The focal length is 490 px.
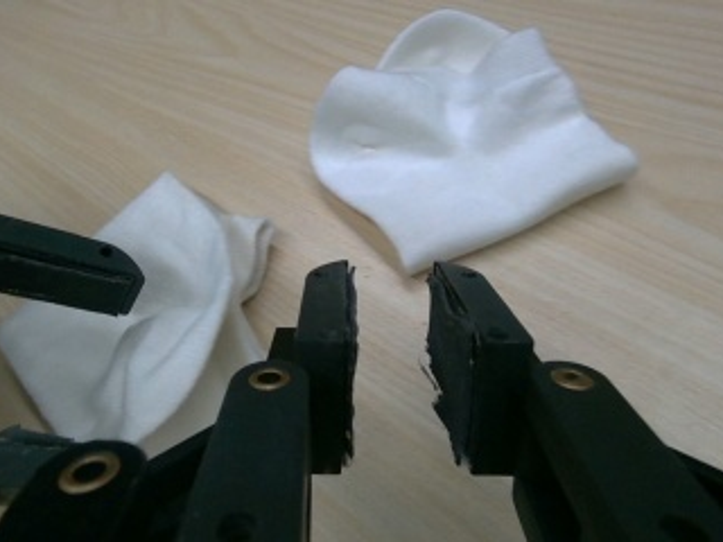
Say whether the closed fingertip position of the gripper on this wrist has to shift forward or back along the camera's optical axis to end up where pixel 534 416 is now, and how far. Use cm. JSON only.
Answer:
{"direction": "back", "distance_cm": 4.6}

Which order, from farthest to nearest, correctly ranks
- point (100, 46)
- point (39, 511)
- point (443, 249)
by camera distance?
point (100, 46) → point (443, 249) → point (39, 511)

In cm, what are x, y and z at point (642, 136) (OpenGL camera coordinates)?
(10.1, 4.8, -17.8)

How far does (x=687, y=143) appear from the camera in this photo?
0.174 meters

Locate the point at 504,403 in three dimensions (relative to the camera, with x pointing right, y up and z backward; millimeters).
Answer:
(21, -19, -73)

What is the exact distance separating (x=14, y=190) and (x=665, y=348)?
0.851 feet

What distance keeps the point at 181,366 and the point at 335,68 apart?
0.156 metres

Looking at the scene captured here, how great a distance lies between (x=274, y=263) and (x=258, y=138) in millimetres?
66

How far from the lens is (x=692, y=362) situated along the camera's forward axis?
13.4cm

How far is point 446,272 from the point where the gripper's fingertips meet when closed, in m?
0.024

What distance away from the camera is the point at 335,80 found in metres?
0.172

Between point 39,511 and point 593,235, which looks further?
point 593,235

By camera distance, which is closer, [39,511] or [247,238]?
[39,511]

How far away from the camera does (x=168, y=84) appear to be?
0.240m

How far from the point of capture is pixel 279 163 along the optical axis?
0.651ft

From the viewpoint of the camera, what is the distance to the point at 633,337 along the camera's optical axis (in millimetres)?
140

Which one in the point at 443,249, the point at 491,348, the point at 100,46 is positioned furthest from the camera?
the point at 100,46

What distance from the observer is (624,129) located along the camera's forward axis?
18.1cm

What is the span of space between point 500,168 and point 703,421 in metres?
0.092

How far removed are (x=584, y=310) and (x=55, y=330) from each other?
16.8 cm

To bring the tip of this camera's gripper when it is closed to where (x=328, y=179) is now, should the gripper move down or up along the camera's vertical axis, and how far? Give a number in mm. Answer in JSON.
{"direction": "up", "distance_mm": 40}

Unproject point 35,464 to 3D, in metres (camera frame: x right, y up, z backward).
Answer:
(-0.055, -0.032, -0.080)

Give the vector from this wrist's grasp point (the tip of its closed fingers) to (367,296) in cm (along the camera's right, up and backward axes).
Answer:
(-0.4, -0.2, -4.7)

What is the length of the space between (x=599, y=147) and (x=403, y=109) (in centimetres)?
6.6

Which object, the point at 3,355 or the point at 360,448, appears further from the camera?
the point at 3,355

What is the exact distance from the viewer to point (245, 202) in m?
0.190

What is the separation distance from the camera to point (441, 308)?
0.086 metres
